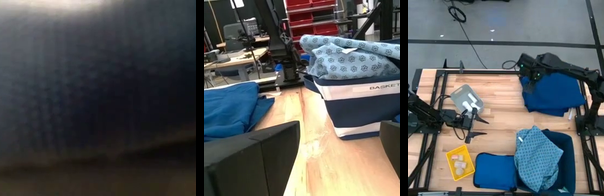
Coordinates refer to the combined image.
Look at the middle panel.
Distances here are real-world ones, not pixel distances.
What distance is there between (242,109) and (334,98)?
0.285 metres

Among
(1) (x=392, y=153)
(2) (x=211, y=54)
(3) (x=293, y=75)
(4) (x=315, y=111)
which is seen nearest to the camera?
(1) (x=392, y=153)

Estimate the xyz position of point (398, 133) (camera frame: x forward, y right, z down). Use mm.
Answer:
(79, 46, 17)

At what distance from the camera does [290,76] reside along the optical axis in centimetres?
65.5

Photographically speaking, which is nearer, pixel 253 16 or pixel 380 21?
pixel 380 21

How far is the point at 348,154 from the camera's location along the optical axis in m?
0.301

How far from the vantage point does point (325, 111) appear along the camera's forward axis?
449 mm

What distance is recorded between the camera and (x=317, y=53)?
0.256 m

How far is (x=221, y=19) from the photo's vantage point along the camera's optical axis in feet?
11.962

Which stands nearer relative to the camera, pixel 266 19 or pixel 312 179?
pixel 312 179

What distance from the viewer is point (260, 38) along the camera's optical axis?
3.021 m

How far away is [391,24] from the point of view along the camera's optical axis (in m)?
0.575

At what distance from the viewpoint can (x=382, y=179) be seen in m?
0.244

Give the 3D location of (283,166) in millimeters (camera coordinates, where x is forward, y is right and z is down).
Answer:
(85, -9, 33)

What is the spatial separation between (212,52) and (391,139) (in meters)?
2.216

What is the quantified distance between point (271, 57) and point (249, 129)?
191.3 cm

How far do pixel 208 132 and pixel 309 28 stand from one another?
11.522 feet
